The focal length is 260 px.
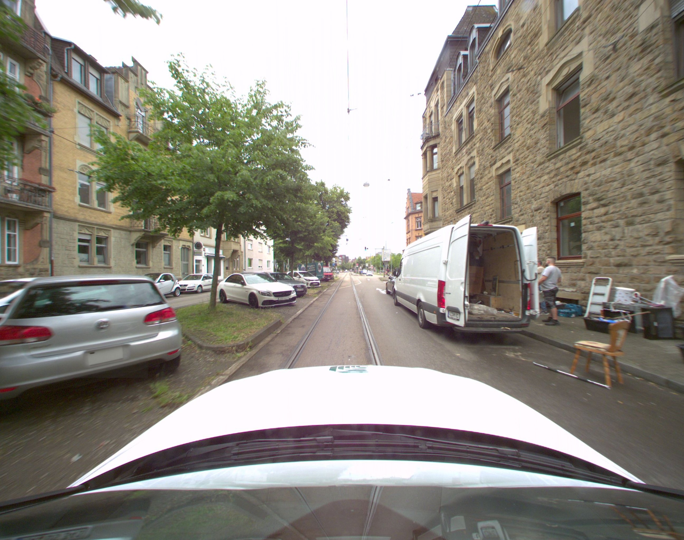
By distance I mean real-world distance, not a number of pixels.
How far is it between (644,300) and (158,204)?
1220 cm

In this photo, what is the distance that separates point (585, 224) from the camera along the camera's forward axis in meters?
7.13

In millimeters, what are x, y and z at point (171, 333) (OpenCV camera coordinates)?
(-2384, 881, 3484)

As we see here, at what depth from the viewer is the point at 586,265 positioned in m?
7.12

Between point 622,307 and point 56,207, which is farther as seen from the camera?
point 56,207

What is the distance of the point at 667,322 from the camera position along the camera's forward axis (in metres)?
5.30

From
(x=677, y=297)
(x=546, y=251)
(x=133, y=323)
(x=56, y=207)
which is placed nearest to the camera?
(x=133, y=323)

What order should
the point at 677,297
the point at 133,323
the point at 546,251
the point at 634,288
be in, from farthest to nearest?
the point at 546,251 > the point at 634,288 > the point at 677,297 > the point at 133,323

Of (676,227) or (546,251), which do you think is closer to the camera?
(676,227)

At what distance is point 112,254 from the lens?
1641 cm

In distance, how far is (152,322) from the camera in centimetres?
336

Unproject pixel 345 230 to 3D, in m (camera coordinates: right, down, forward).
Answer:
(-0.25, -5.63, 38.11)

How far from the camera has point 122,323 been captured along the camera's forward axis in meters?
3.05

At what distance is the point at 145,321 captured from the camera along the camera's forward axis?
3.26 m

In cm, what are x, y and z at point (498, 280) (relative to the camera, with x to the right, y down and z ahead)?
(357, 27, 603)

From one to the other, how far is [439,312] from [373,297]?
8.59 metres

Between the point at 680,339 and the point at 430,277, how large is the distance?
14.3 ft

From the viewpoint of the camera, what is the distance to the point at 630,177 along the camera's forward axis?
600cm

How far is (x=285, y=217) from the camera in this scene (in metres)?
7.98

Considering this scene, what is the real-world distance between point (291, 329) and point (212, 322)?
6.79 ft

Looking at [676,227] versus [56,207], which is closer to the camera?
[676,227]

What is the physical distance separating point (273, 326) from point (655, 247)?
28.8ft

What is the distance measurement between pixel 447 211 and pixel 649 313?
13503 millimetres
